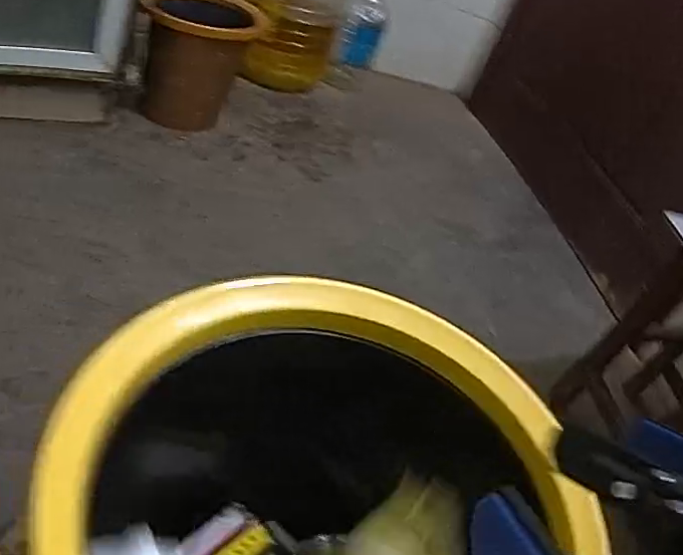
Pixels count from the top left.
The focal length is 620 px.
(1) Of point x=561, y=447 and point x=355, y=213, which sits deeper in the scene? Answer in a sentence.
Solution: The more distant is point x=355, y=213.
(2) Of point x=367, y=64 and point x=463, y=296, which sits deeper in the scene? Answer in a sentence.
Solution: The more distant is point x=367, y=64.
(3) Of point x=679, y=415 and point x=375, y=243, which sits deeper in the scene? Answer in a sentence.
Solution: The more distant is point x=375, y=243.
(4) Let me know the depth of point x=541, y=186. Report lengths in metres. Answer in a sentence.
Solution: It's 1.74 metres away.
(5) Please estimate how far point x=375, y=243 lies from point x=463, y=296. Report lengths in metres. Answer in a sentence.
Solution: The distance is about 0.21 metres.
